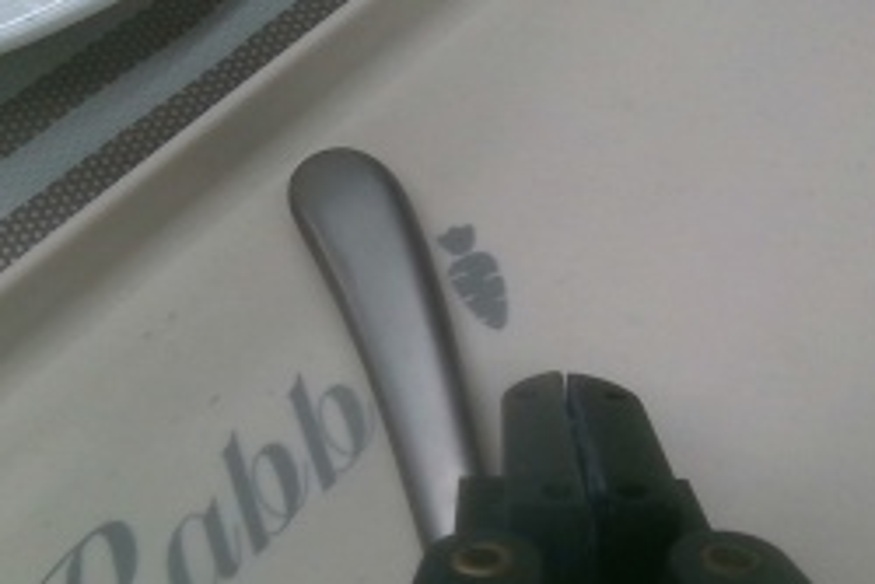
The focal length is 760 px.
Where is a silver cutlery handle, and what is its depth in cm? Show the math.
Location: (386, 305)
Edge pixels: (362, 353), (446, 319)
Size in the image = sqrt((446 - 362)^2 + (353 - 319)^2) = 91 px
True size ≈ 1.4 cm
Distance from the camera = focal length * true size / size in the image = 760 * 1.4 / 91 = 11.7 cm
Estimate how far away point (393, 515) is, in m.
0.113
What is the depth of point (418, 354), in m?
0.118
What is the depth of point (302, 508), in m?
0.114
